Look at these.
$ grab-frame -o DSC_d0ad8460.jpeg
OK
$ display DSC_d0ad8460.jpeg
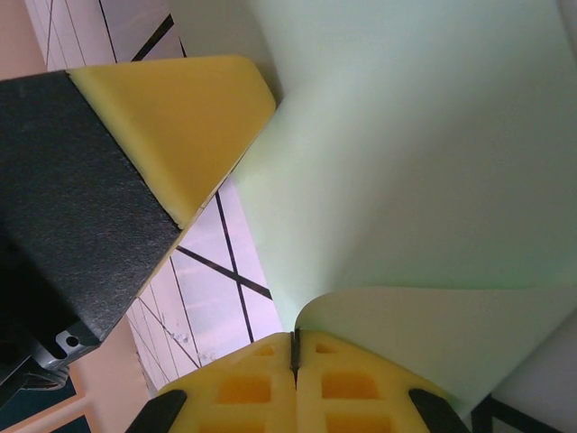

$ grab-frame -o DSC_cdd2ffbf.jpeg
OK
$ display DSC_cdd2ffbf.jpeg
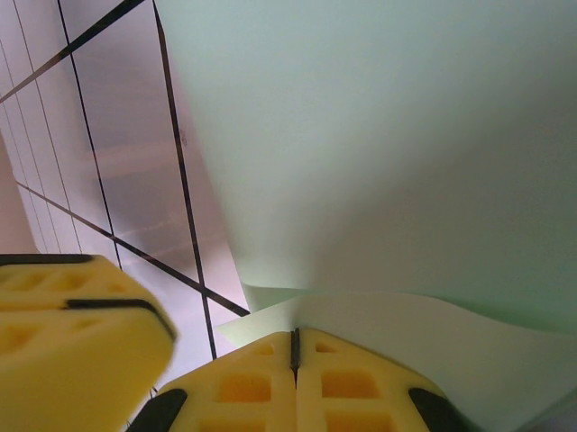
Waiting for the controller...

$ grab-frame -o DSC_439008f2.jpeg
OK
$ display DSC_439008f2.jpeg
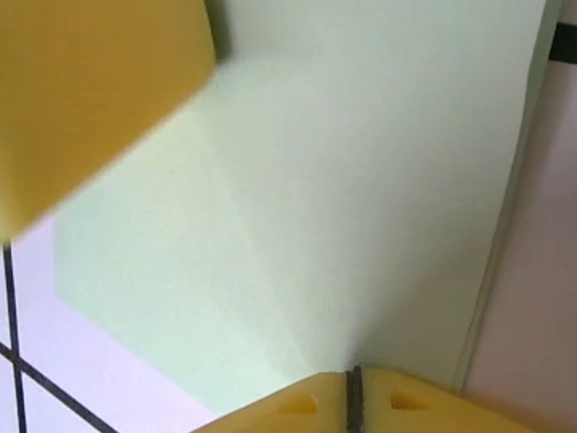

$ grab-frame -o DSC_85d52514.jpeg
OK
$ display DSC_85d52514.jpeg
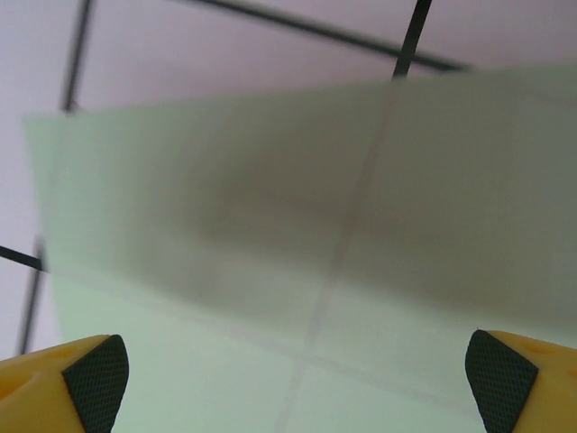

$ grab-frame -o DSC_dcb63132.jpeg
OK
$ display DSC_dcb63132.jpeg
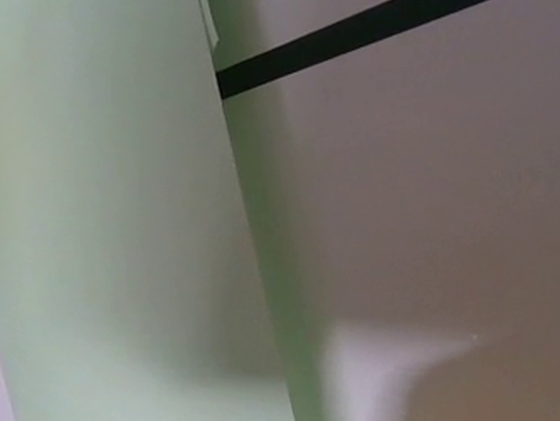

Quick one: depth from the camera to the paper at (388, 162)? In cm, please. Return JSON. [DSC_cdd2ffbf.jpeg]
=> {"result_cm": 6.3}
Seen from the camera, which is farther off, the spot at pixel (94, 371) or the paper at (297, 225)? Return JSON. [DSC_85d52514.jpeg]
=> {"result": "paper at (297, 225)"}
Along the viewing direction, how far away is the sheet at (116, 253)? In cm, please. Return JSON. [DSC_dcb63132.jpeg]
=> {"result_cm": 12.5}
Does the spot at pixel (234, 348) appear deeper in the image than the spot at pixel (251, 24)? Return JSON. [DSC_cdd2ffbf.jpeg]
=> {"result": true}
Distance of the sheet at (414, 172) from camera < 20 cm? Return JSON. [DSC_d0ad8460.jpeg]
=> {"result": true}
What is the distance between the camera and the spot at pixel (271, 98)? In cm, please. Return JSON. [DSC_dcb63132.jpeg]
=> {"result_cm": 9.4}
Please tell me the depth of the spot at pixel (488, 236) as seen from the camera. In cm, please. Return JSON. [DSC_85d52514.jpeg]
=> {"result_cm": 10.8}
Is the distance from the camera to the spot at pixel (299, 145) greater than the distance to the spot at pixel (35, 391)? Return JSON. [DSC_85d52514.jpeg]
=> {"result": true}
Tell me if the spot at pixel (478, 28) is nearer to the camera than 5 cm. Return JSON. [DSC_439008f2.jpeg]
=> {"result": false}
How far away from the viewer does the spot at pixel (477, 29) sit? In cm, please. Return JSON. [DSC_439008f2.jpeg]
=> {"result_cm": 7.0}
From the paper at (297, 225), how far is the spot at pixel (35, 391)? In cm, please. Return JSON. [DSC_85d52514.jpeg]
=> {"result_cm": 7.6}
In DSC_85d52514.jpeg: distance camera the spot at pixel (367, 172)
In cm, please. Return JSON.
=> {"result_cm": 10.9}
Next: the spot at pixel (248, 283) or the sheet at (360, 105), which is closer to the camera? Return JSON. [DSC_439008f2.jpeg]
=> {"result": "sheet at (360, 105)"}
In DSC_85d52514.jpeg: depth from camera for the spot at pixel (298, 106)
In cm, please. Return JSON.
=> {"result_cm": 10.9}
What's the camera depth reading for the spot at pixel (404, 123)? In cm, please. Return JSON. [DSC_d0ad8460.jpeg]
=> {"result_cm": 6.3}
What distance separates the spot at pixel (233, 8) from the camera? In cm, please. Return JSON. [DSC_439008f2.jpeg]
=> {"result_cm": 9.2}
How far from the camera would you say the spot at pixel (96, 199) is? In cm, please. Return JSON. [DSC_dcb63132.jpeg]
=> {"result_cm": 12.4}
